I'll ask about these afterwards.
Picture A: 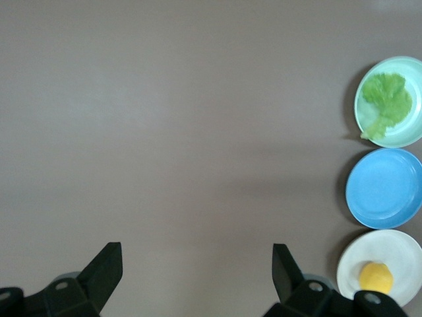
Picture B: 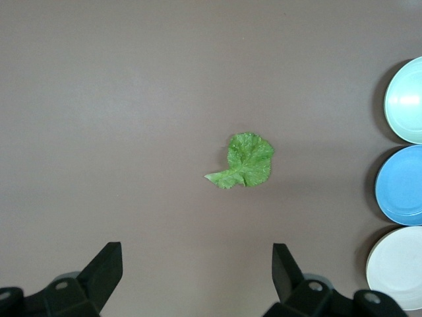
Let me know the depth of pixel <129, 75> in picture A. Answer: 54.9 centimetres
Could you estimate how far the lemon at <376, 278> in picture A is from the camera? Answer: 60.6 centimetres
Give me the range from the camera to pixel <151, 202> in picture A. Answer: 59.3 centimetres
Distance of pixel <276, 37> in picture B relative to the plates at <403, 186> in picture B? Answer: 47.1 centimetres
